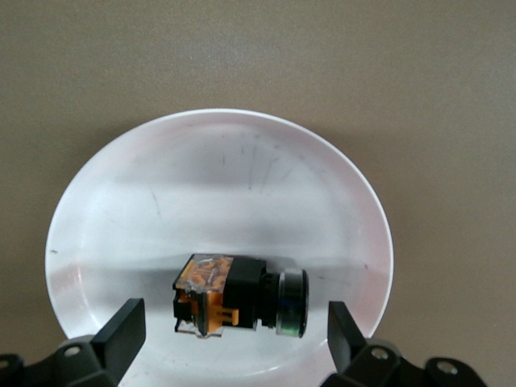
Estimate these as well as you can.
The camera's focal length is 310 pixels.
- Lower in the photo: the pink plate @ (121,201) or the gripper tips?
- The gripper tips.
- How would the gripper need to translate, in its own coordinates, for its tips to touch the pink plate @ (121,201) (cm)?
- 6.4 cm left; 5.5 cm up; 1.2 cm forward.
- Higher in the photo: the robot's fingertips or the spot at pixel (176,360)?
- The robot's fingertips.
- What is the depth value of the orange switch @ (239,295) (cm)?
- ~15.3 cm.
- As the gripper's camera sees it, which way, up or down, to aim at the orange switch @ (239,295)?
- Up.
